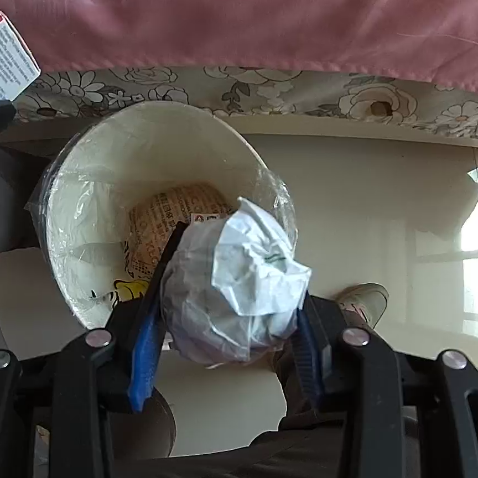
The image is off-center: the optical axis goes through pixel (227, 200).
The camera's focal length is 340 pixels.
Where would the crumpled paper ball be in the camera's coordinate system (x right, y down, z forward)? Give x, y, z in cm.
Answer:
[0.3, 2.3, 8.3]
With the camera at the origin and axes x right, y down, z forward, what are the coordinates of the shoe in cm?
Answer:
[24.6, 18.7, 53.5]
